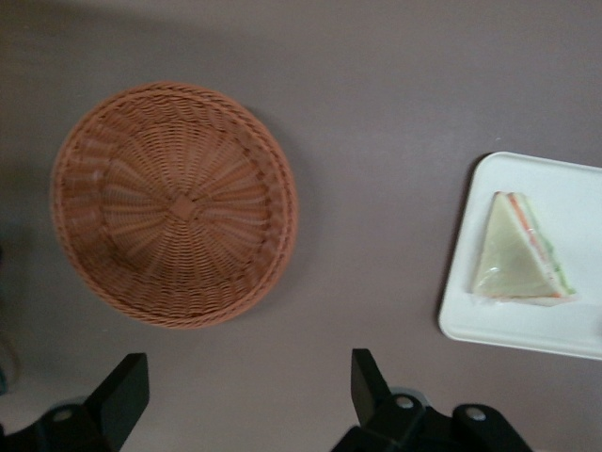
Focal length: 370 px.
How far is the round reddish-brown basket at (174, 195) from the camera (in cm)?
42.6
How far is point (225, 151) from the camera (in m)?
0.458
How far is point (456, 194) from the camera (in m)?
0.487
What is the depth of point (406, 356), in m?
0.529
